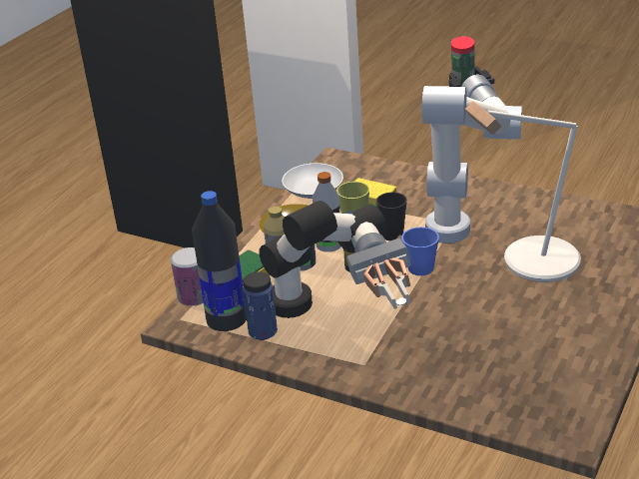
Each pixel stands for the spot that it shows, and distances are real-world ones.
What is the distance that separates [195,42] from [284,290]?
4.457 feet

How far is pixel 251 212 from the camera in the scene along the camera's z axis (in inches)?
161.09

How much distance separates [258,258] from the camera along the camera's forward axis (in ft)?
7.943

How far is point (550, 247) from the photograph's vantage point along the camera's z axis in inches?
95.19

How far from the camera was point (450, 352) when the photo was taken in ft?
7.113

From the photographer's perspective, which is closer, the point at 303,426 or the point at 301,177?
the point at 301,177

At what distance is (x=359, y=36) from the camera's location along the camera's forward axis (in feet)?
17.741

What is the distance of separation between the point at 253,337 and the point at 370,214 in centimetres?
35.7

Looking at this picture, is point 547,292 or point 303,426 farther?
point 303,426

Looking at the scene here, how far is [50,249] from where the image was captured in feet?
13.013

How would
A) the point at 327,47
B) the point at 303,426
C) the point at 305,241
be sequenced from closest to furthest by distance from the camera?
the point at 305,241 < the point at 303,426 < the point at 327,47

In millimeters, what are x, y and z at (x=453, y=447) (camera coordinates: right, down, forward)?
(373, 578, 2992)

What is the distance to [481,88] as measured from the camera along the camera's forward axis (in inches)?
104.45

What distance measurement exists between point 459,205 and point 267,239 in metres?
0.449

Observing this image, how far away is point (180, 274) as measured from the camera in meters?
2.307

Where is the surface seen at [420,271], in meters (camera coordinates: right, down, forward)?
(0.224, 0.072, 2.383)

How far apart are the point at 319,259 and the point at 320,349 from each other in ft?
1.057
